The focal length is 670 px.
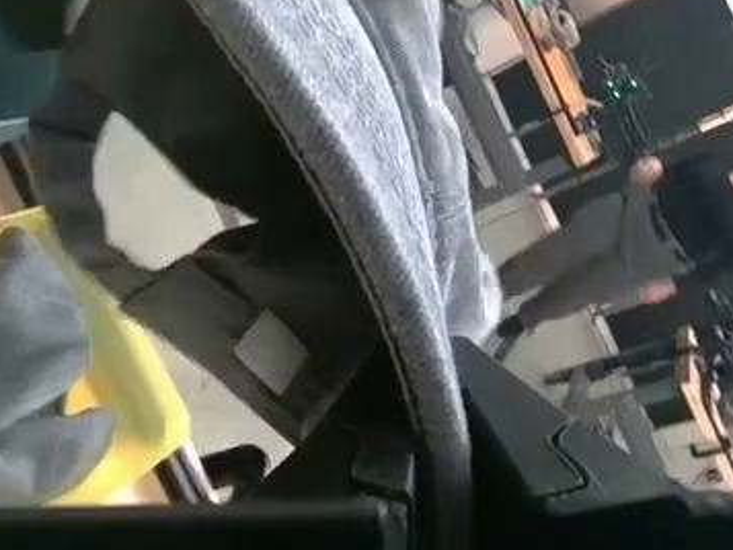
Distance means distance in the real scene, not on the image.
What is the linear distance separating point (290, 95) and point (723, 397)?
12.465 ft

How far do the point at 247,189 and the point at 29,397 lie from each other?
1.036ft

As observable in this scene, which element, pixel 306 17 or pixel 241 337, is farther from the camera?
pixel 241 337

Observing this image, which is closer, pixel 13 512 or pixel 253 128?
pixel 13 512

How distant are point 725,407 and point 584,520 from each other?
3.80 meters

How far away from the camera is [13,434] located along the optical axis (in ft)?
1.18

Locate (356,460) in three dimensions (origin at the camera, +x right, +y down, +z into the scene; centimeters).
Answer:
(-0.1, 1.8, 6.5)

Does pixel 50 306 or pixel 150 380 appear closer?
pixel 50 306

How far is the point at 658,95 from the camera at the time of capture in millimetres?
3478

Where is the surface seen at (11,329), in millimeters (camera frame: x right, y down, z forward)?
(-194, 29, 365)

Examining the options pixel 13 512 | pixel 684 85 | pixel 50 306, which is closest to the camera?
pixel 13 512

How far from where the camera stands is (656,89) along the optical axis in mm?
3472

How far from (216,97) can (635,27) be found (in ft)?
12.50

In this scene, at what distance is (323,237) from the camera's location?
11.4 cm

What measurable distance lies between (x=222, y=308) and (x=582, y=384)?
381.1 cm

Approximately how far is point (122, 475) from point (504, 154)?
2782 mm

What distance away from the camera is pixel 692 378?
325.6 cm

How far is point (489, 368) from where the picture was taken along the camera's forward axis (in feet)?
0.30

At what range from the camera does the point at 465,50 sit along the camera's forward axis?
300.5 centimetres

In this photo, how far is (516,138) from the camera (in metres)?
3.04

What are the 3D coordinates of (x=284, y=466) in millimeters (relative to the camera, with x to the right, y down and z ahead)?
(-8, 19, 65)

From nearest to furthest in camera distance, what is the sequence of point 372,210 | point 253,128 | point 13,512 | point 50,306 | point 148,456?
point 13,512
point 372,210
point 253,128
point 50,306
point 148,456

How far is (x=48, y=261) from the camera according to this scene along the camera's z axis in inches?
15.91
